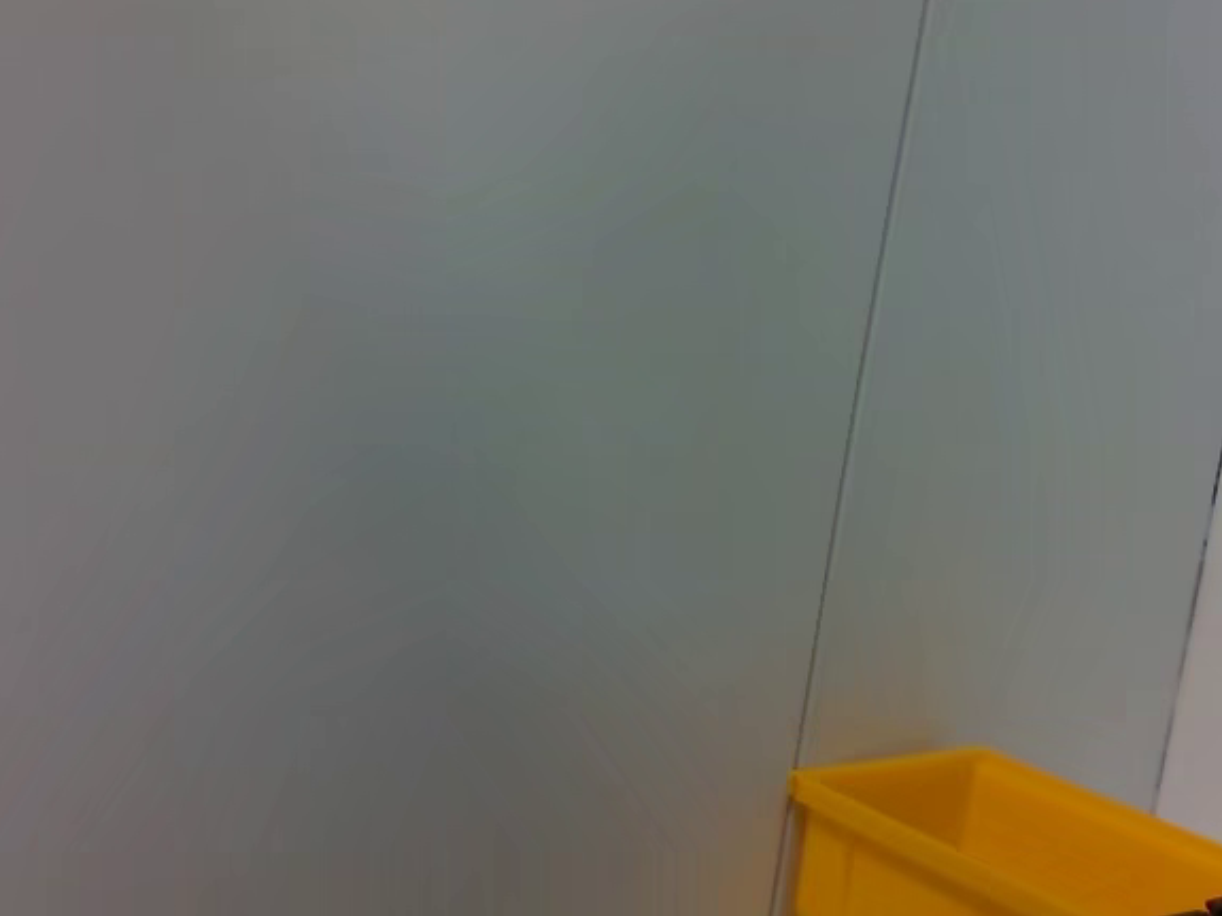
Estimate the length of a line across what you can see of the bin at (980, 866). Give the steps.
True size ~ 16.8 cm
Opposite edges: (802, 834), (1189, 834)
Apparent size = 1189 - 802 = 387 px
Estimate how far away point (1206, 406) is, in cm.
77.9
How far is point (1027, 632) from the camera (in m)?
0.677
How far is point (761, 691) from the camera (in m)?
0.529
